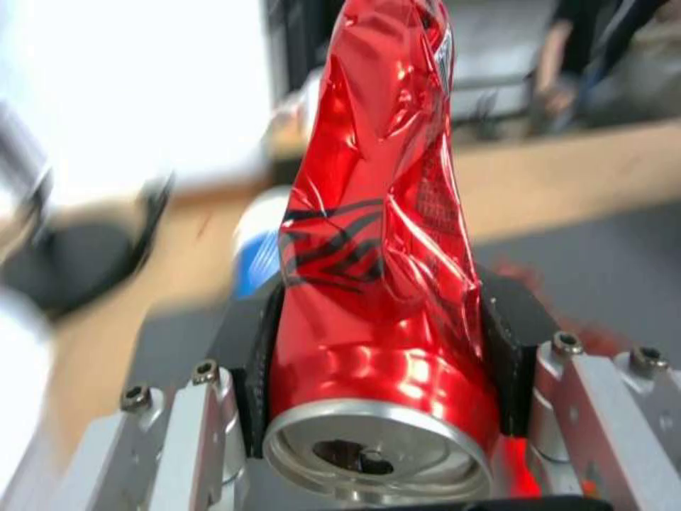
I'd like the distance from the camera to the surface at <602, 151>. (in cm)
48.0 cm.

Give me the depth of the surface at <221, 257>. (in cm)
35.0 cm.

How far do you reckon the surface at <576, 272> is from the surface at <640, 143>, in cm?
32.1 cm.

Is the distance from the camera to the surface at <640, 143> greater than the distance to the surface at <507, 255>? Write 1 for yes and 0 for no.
1

